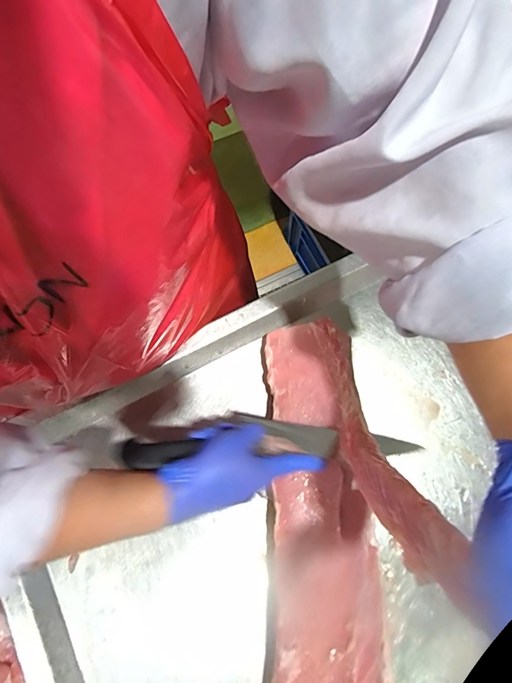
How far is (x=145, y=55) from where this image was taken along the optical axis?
0.178 metres

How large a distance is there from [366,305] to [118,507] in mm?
428

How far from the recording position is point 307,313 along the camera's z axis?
1.838ft

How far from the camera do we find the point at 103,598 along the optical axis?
0.464m

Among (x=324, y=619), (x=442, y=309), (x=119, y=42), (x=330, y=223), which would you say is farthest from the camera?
(x=324, y=619)

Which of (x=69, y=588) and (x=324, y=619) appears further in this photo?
(x=69, y=588)

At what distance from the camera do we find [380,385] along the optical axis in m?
0.552

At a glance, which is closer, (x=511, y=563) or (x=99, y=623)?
(x=511, y=563)

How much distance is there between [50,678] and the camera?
16.81 inches

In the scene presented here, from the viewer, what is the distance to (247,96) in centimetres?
30.1

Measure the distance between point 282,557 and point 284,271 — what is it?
119.2 centimetres

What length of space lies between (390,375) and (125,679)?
0.501 m

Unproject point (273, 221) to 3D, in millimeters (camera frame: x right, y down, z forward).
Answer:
(72, -486, 1542)

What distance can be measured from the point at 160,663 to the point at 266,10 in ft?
2.009

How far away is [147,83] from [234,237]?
350mm

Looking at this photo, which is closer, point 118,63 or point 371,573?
point 118,63

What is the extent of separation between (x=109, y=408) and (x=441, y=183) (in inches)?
18.27

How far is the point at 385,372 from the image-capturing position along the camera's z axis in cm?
55.6

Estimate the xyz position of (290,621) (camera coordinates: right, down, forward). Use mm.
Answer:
(38, 306, 416)

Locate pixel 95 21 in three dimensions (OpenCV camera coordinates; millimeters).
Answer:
(-65, -130, 155)

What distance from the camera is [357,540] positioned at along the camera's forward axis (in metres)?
0.433

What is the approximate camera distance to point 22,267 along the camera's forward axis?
0.214 meters

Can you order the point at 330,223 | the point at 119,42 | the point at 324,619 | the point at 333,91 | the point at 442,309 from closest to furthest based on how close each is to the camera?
the point at 119,42
the point at 333,91
the point at 442,309
the point at 330,223
the point at 324,619
